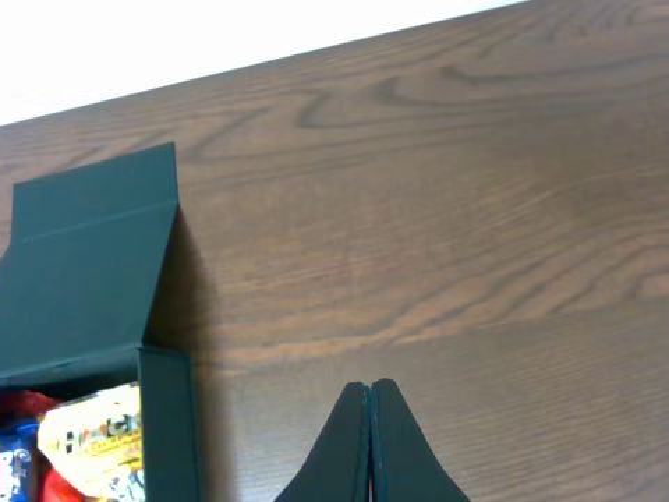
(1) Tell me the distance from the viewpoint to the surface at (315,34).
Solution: 20.5in
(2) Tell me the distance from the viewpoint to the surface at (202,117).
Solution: 21.0in
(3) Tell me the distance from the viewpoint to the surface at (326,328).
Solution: 17.0in
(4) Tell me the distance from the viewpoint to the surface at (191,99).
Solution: 21.5in
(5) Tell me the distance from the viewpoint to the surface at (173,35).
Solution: 20.0in
